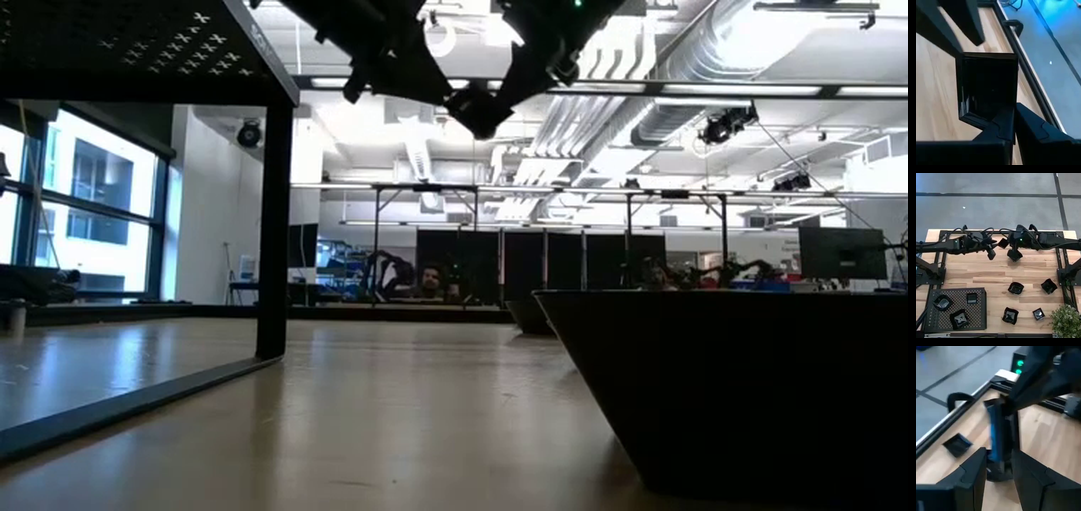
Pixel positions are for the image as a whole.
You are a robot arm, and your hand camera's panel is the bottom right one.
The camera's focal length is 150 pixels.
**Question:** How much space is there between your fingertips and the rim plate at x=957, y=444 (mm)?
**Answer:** ~328 millimetres

